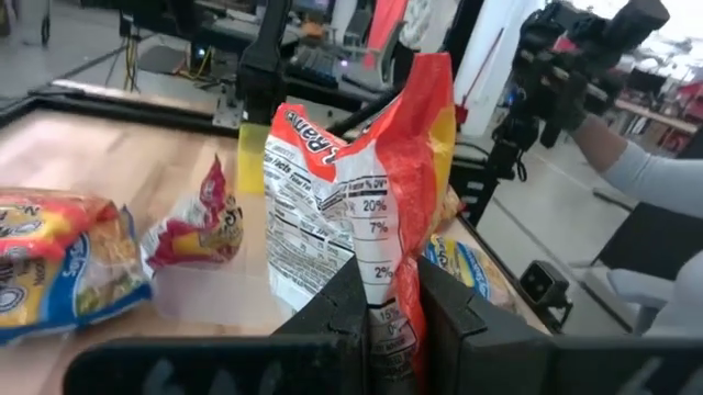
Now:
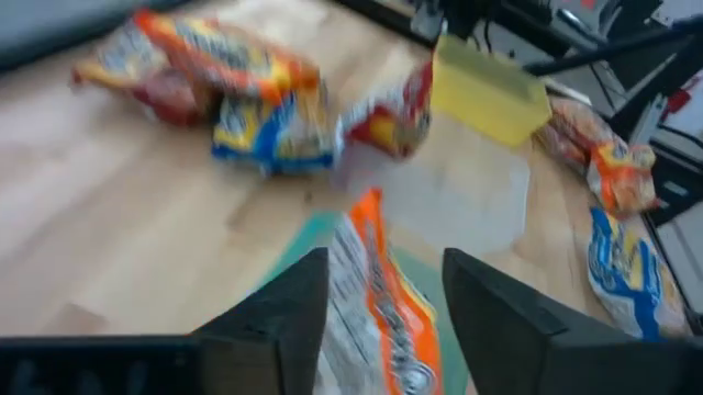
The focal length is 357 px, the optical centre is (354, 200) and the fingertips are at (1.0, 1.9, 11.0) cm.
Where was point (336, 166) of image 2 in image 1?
[156, 293]
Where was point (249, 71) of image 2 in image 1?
[10, 236]
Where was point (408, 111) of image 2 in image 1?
[210, 215]
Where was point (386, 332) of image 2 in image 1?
out of view
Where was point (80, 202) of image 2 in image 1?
out of view
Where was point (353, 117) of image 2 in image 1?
[154, 242]
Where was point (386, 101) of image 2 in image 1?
[180, 217]
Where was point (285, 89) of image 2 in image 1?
[67, 239]
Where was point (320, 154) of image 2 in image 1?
[134, 288]
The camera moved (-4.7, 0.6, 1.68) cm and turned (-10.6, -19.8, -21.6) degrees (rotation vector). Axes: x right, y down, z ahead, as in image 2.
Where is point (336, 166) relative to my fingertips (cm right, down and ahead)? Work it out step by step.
In image 1: (156, 293)
Lens distortion: small
Corrected for the turn = (156, 293) rotated by (10.6, 19.8, 21.6) degrees = (290, 172)
Disparity in x = 290 - 336 = -46 px
Pixels from centre = 290 - 354 = -64 px
Depth = (focal length * move right - pixels from centre * move ahead) / disparity = (357 * (-4.7) - (-64) * 1.68) / (-46) = (-1677.9 - (-107.52)) / (-46) = -1570.38 / (-46) = 34.1 cm
Right of the camera = (x - centre x) * depth / focal length = (336 - 354) * 34.1 / 357 = -1.7 cm
Down from the camera = (y - centre y) * depth / focal length = (166 - 200) * 34.1 / 357 = -3.2 cm
From the fingertips = (right, down, depth) - fingertips = (-1.7, -3.2, 34.1) - (1.0, 1.9, 11.0) = (-2.7, -5.1, 23.1) cm
Between the fingers? no
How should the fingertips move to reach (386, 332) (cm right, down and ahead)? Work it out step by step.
In image 1: out of view, so can't triangulate
Estimated depth ≈ 19.5 cm
Right of the camera = (x - centre x) * depth / focal length = (386 - 354) * 19.5 / 357 = 1.7 cm
Down from the camera = (y - centre y) * depth / focal length = (332 - 200) * 19.5 / 357 = 7.2 cm
From the fingertips = (right, down, depth) - fingertips = (1.7, 7.2, 19.5) - (1.0, 1.9, 11.0) = (0.7, 5.3, 8.5) cm
Between the fingers? no
